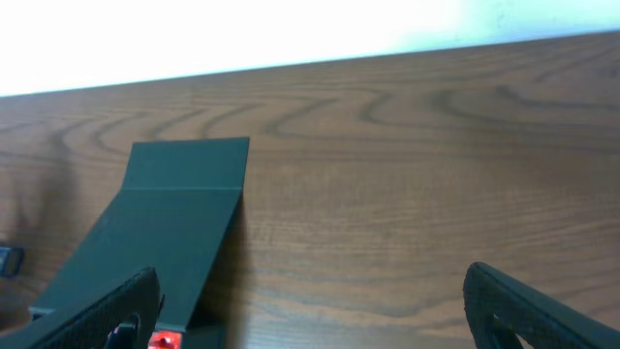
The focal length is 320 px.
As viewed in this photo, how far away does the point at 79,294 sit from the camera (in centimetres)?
34.9

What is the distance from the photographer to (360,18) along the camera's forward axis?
415 mm

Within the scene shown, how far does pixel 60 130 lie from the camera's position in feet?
1.803

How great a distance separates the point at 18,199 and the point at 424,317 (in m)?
0.642

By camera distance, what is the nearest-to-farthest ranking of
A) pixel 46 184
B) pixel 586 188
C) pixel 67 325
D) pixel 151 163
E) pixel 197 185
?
pixel 67 325, pixel 586 188, pixel 197 185, pixel 151 163, pixel 46 184

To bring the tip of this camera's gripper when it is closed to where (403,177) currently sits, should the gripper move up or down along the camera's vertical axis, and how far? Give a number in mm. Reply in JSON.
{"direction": "up", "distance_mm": 29}

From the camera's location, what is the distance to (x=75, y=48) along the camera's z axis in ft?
1.675

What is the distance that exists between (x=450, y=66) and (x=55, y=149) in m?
0.643

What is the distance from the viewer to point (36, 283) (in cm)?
45.5

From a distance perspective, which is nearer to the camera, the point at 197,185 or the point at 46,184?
the point at 197,185

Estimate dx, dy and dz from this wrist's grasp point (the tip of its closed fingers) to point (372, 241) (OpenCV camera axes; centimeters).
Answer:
(7.6, 4.5, 26.9)

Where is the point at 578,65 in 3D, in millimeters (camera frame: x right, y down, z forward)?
(326, -129, 374)

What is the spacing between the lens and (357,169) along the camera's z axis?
397 millimetres

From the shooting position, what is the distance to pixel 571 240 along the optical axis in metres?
0.317

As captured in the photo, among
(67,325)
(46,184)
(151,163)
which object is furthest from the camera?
(46,184)

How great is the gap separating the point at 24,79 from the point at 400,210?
2.371ft

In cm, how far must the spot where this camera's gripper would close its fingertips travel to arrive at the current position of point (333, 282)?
28.1

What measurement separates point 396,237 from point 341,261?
0.226 ft

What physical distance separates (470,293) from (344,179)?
30.6 cm

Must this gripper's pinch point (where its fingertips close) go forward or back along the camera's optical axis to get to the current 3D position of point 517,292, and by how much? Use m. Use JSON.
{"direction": "back", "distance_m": 0.023}

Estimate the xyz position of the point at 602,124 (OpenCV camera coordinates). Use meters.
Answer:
(0.328, -0.054, 0.346)

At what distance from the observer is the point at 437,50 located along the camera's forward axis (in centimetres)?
42.6

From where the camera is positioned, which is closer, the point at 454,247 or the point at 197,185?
the point at 454,247

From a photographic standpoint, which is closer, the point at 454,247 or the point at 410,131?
the point at 454,247

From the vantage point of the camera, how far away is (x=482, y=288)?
8.4 centimetres

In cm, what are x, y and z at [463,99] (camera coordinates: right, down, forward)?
(19.7, -9.3, 39.4)

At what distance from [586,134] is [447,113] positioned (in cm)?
14.6
